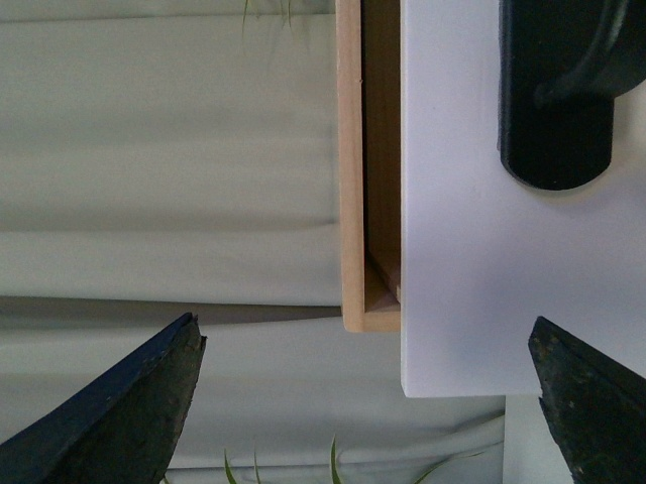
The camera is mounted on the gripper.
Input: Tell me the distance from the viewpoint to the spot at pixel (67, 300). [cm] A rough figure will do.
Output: 46 centimetres.
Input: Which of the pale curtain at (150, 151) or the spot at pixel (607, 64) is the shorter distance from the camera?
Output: The spot at pixel (607, 64).
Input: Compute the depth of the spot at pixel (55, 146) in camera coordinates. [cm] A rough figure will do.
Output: 45 centimetres.
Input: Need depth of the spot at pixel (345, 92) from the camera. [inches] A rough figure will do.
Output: 7 inches.
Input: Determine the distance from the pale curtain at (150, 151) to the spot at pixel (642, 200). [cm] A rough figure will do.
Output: 45 centimetres.
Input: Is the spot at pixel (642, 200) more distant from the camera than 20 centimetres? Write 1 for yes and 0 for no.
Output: 0
